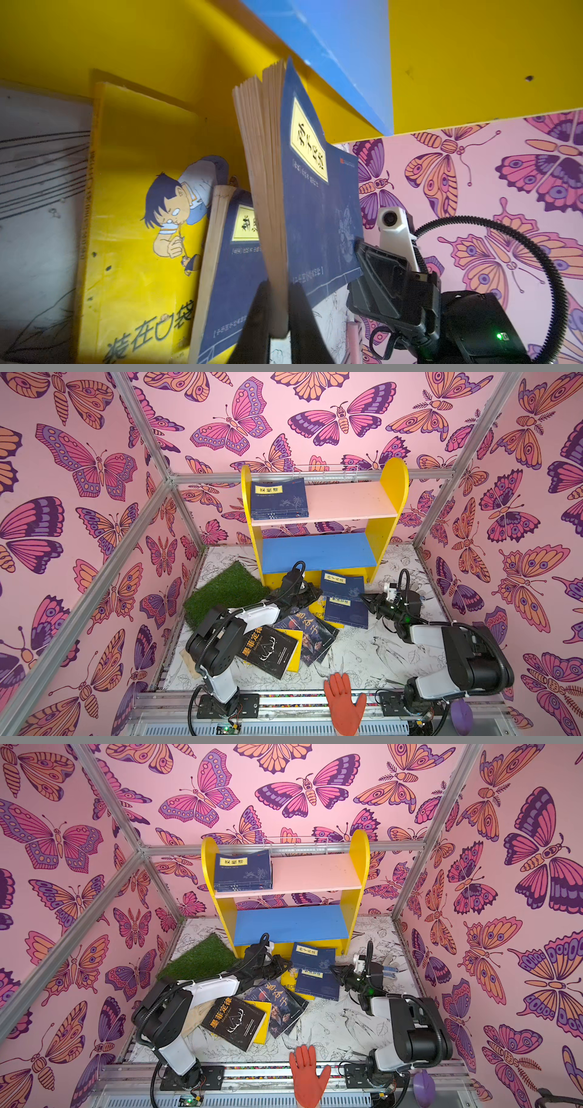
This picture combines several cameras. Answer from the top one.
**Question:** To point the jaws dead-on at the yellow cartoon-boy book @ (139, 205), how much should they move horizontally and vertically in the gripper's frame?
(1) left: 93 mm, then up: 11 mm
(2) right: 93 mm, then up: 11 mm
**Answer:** 1

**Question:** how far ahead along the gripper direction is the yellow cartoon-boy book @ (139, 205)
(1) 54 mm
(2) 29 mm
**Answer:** 1

